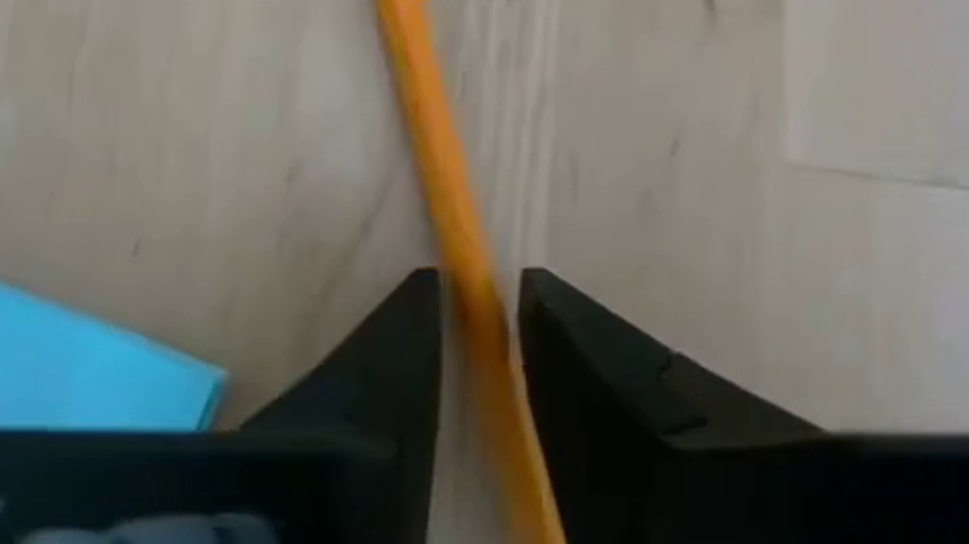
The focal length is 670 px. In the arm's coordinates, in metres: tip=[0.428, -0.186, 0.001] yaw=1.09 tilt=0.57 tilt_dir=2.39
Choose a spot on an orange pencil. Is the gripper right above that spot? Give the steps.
Orange pencil: at (421, 132)
Where the gripper would land: (477, 292)
Gap right in the picture ≈ -0.010 m
Gap up in the picture ≈ 0.026 m
Picture right, in the arm's axes = (cos(yaw), sin(yaw)) = (cos(1.09), sin(1.09)) = (0.462, 0.887)
Picture up, in the arm's axes = (-sin(yaw), cos(yaw)) = (-0.887, 0.462)
Move = gap right × picture right + gap up × picture up = -0.010 × (0.462, 0.887) + 0.026 × (-0.887, 0.462) = (-0.028, 0.003) m
Target = tip + move = (0.428, -0.186) + (-0.028, 0.003) = (0.400, -0.183) m
Length of the move = √((-0.028)² + 0.003²) = 0.028 m
Lined up (within 0.02 m)? 0.028 ≥ 0.02, so no
